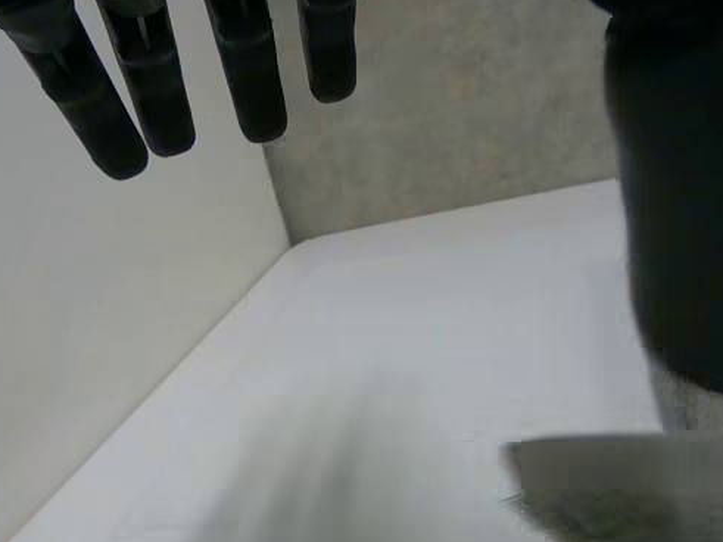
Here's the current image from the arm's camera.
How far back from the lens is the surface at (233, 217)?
The estimated depth of the surface at (233, 217) from the camera is 63.2 centimetres.
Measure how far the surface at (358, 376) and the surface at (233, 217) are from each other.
A string stretched from the surface at (358, 376) to the surface at (233, 217) would measure 32.1 centimetres.
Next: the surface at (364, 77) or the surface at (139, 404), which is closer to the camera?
In the comparison between the surface at (364, 77) and the surface at (139, 404), the closer to the camera is the surface at (139, 404).
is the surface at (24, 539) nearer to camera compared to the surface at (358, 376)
Yep.
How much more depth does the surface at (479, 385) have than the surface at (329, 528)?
Compared with the surface at (329, 528), the surface at (479, 385) is farther from the lens by 8.0 centimetres.
